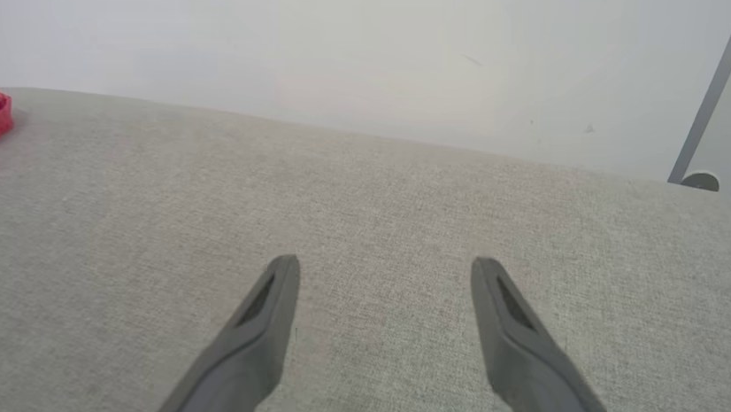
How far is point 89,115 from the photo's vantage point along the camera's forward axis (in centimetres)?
39.2

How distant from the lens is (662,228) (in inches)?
9.72

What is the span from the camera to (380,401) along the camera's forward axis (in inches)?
6.34

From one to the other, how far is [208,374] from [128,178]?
0.254m

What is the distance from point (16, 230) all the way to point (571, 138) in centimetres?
51.4

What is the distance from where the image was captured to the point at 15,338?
0.610 feet

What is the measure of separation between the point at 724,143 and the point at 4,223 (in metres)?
0.697

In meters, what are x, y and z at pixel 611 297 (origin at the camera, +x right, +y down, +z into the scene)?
(0.114, 0.042, 0.199)

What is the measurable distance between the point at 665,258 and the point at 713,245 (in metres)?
0.039

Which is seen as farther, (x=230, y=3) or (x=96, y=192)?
(x=230, y=3)

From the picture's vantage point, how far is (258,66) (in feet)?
1.929

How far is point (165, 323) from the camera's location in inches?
7.44

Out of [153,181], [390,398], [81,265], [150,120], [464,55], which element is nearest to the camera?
[390,398]

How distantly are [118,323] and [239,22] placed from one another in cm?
47.3

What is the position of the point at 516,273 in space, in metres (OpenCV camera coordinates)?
(0.073, 0.033, 0.211)

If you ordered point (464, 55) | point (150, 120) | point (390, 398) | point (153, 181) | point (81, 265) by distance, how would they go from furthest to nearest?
1. point (464, 55)
2. point (150, 120)
3. point (153, 181)
4. point (81, 265)
5. point (390, 398)

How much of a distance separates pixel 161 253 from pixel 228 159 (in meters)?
0.103

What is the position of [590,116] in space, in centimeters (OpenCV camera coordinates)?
(25.4, -10.1, 48.1)

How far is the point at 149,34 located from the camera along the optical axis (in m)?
0.616

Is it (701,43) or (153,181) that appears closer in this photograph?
(153,181)

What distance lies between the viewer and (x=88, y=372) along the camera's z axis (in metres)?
0.172

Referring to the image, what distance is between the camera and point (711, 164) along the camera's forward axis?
527 millimetres

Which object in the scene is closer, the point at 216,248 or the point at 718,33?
the point at 216,248
